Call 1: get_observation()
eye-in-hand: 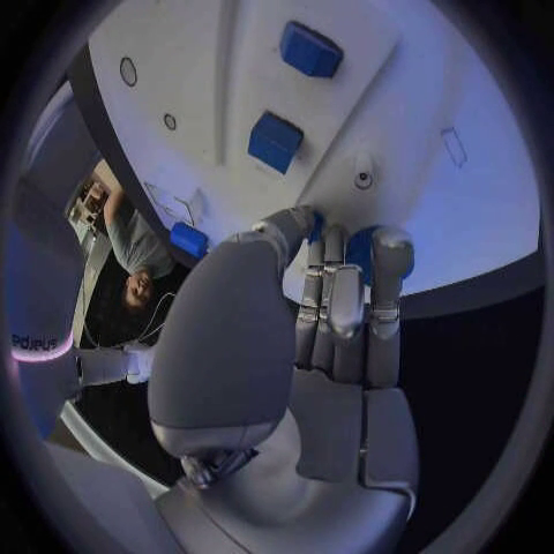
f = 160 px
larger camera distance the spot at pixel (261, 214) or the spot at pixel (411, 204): The spot at pixel (261, 214).
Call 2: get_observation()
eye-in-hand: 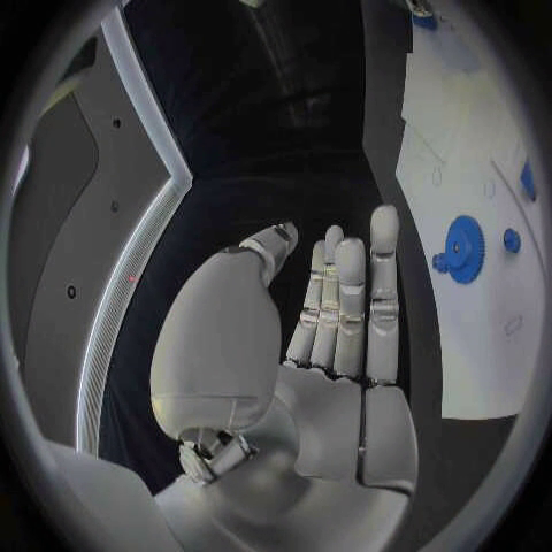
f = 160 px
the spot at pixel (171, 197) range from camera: 111.9 cm.
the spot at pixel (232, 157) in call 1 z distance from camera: 9.9 cm.
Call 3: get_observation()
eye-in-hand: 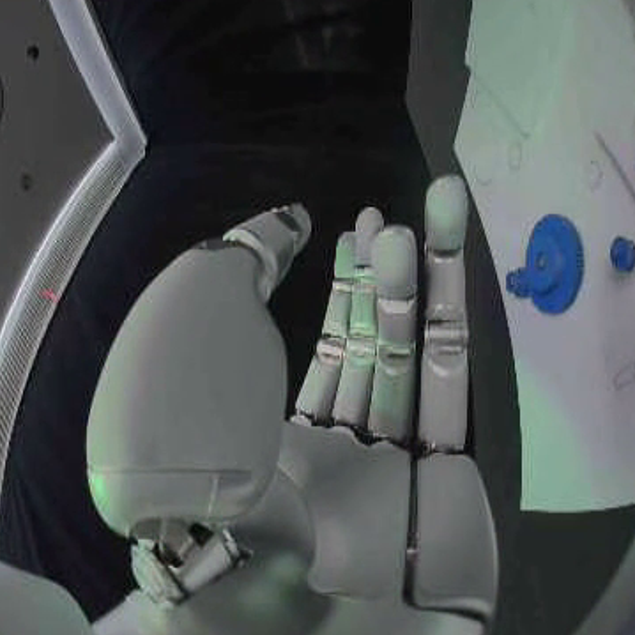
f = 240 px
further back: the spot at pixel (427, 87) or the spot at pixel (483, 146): The spot at pixel (427, 87).
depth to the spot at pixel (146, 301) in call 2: 80.0 cm.
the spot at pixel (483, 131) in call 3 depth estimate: 22.7 cm.
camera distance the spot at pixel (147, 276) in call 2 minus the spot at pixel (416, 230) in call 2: 67.4 cm.
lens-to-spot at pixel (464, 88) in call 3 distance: 25.0 cm.
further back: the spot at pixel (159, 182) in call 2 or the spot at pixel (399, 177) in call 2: The spot at pixel (159, 182) in call 2.
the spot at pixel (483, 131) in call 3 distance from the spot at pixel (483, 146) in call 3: 1.4 cm.
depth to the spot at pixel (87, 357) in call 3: 61.3 cm.
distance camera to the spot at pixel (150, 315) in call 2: 75.0 cm.
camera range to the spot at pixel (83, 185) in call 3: 76.1 cm.
